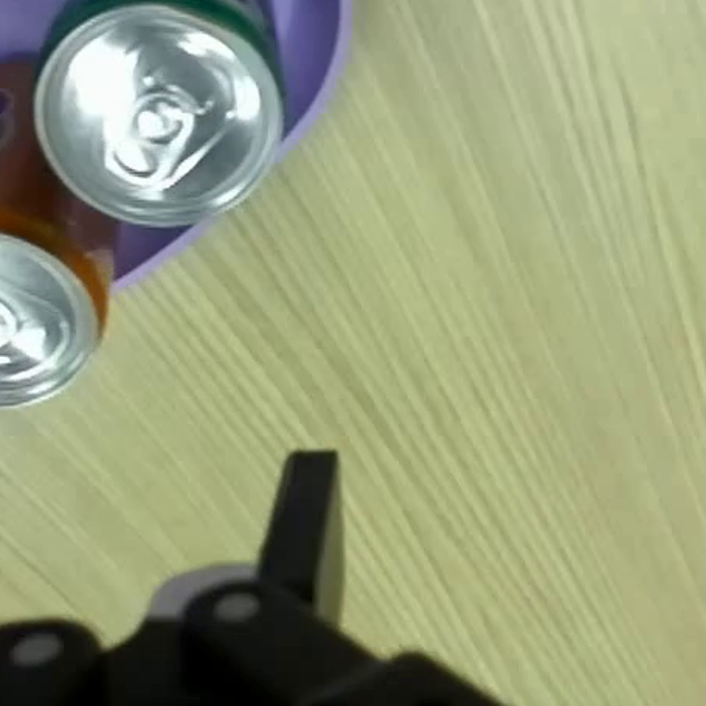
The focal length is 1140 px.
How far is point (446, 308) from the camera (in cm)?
42.9
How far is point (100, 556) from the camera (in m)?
0.480
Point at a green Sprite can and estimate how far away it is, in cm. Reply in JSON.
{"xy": [157, 81], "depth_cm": 25.2}
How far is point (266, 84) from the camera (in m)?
0.255
